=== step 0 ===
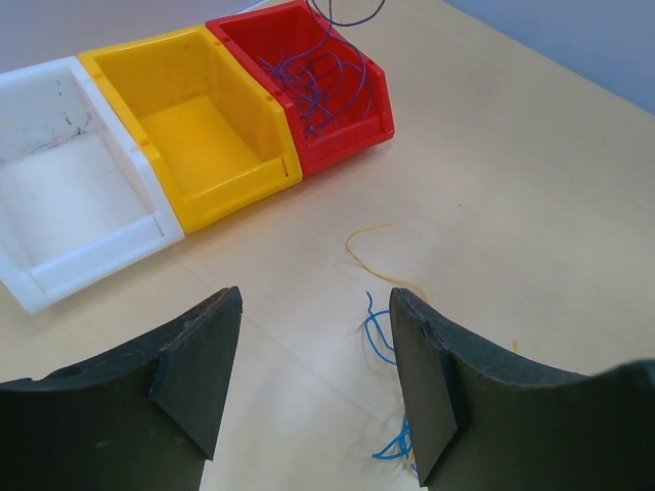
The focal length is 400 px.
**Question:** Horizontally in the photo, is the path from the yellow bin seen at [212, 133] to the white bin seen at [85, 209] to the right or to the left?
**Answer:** Left.

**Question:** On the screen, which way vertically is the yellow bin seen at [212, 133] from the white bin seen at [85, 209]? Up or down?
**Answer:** Up.

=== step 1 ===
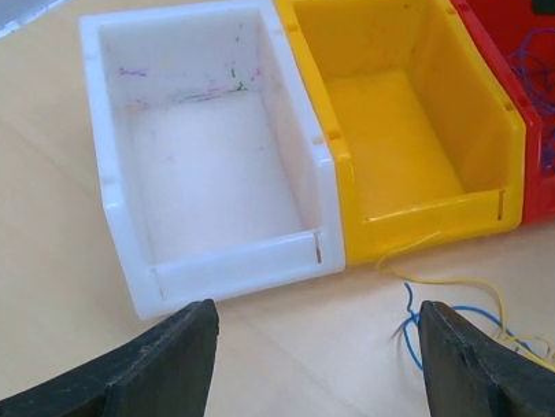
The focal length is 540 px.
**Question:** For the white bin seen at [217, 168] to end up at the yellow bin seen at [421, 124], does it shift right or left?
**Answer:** Right.

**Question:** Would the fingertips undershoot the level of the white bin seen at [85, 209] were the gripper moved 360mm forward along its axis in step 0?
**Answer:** No.

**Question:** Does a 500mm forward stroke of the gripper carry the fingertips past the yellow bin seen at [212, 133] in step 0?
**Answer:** Yes.

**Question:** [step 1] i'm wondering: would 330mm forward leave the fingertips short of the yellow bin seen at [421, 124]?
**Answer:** No.

